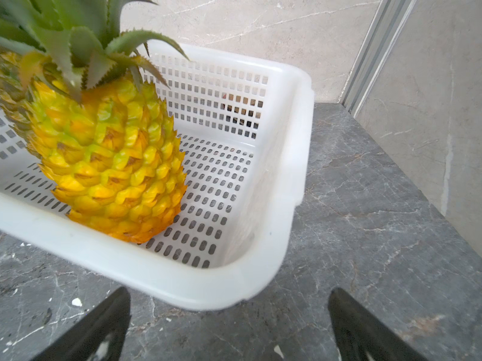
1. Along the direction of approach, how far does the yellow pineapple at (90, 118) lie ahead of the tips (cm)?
5.3 centimetres.
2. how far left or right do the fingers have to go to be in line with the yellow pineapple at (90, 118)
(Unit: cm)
Looks like 8.1 centimetres left.
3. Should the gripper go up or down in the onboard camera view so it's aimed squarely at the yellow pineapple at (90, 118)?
In the picture, up.
